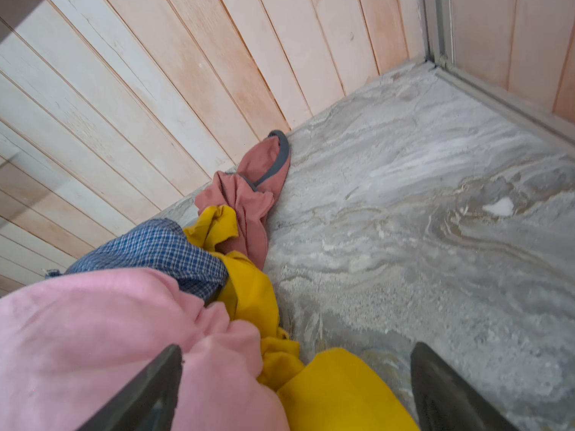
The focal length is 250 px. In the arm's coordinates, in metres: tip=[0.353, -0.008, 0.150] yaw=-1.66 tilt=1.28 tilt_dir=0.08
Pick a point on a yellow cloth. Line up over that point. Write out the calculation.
Yellow cloth: at (341, 405)
Going straight down, the gripper lands at: (377, 409)
Error right in the picture ≈ -0.023 m
Error up in the picture ≈ 0.003 m
Picture right, in the arm's axes = (cos(yaw), sin(yaw)) = (cos(-1.66), sin(-1.66)) = (-0.089, -0.996)
Picture up, in the arm's axes = (-sin(yaw), cos(yaw)) = (0.996, -0.089)
Move = error right × picture right + error up × picture up = -0.023 × (-0.089, -0.996) + 0.003 × (0.996, -0.089) = (0.005, 0.023) m
Target = tip + move = (0.353, -0.008) + (0.005, 0.023) = (0.358, 0.015) m
Length of the move = √(0.005² + 0.023²) = 0.024 m
Lined up before moving (within 0.02 m)? 0.024 ≥ 0.02, so no
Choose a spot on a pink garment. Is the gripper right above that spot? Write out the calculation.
Pink garment: at (48, 353)
Going straight down, the gripper lands at: (377, 409)
Error right in the picture ≈ -0.132 m
Error up in the picture ≈ 0.014 m
Picture right, in the arm's axes = (cos(yaw), sin(yaw)) = (cos(-1.66), sin(-1.66)) = (-0.089, -0.996)
Picture up, in the arm's axes = (-sin(yaw), cos(yaw)) = (0.996, -0.089)
Move = error right × picture right + error up × picture up = -0.132 × (-0.089, -0.996) + 0.014 × (0.996, -0.089) = (0.026, 0.130) m
Target = tip + move = (0.353, -0.008) + (0.026, 0.130) = (0.379, 0.122) m
Length of the move = √(0.026² + 0.130²) = 0.133 m
Lined up (within 0.02 m)? 0.133 ≥ 0.02, so no
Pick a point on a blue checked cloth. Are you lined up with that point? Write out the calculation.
Blue checked cloth: at (154, 246)
Going straight down, the gripper lands at: (377, 409)
Error right in the picture ≈ -0.146 m
Error up in the picture ≈ 0.109 m
Picture right, in the arm's axes = (cos(yaw), sin(yaw)) = (cos(-1.66), sin(-1.66)) = (-0.089, -0.996)
Picture up, in the arm's axes = (-sin(yaw), cos(yaw)) = (0.996, -0.089)
Move = error right × picture right + error up × picture up = -0.146 × (-0.089, -0.996) + 0.109 × (0.996, -0.089) = (0.122, 0.136) m
Target = tip + move = (0.353, -0.008) + (0.122, 0.136) = (0.475, 0.128) m
Length of the move = √(0.122² + 0.136²) = 0.183 m
Lined up (within 0.02 m)? 0.183 ≥ 0.02, so no
